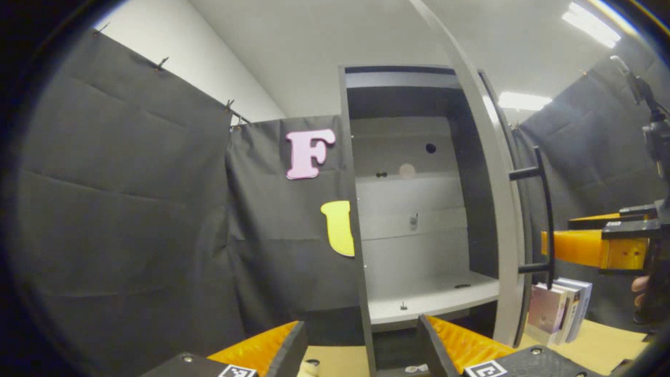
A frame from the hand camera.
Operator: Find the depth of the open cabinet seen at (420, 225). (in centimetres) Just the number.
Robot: 71.3
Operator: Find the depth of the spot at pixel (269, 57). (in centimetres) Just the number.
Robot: 202.3
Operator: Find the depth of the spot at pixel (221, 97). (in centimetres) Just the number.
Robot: 164.7
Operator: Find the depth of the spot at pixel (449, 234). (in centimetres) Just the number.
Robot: 70.0
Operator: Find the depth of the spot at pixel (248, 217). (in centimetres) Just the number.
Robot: 109.9
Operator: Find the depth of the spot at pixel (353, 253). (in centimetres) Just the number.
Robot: 99.9
